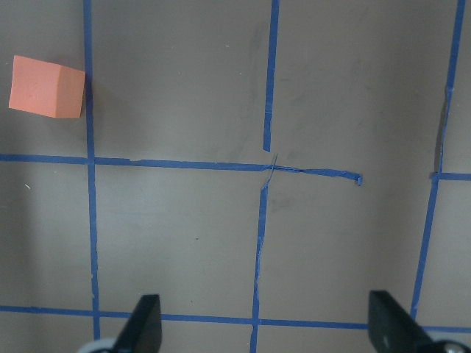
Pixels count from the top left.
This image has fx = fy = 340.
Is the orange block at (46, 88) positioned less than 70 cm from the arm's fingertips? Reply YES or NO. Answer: YES
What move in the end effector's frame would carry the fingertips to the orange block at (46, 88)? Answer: 23.8 cm left / 13.7 cm up / 25.4 cm forward
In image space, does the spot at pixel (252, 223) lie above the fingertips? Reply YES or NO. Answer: YES
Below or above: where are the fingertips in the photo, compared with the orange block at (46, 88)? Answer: below
